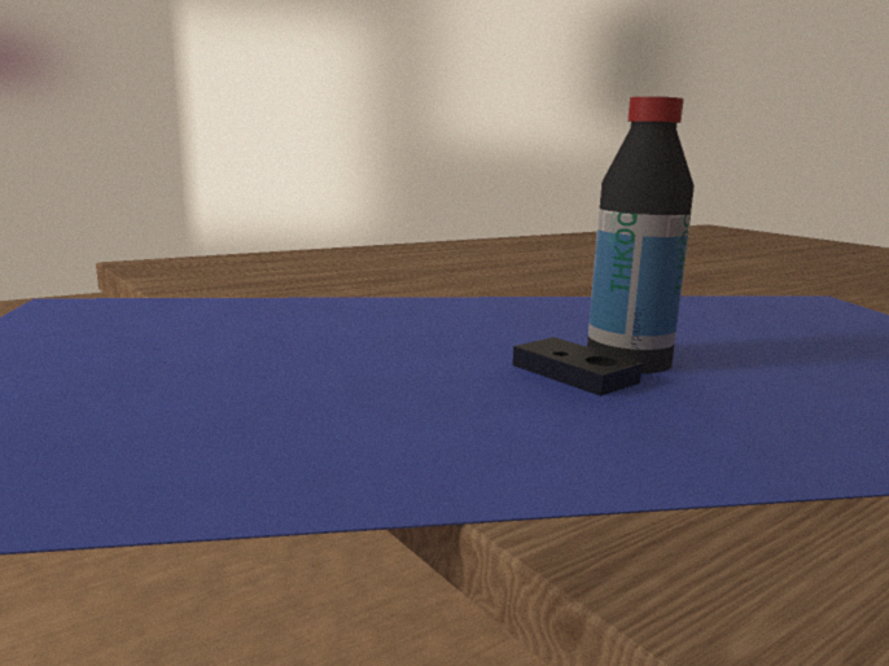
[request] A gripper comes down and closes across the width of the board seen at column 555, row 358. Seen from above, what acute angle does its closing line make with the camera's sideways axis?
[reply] 41 degrees
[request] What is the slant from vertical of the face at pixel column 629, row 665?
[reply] 0 degrees
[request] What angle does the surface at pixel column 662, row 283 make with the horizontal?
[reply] 90 degrees
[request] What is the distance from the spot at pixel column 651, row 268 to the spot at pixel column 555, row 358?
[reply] 3.0 inches
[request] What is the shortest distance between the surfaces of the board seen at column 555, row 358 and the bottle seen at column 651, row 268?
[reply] 0.2 inches
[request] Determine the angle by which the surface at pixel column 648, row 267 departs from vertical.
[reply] 0 degrees
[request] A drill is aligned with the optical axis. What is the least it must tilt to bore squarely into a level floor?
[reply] 75 degrees
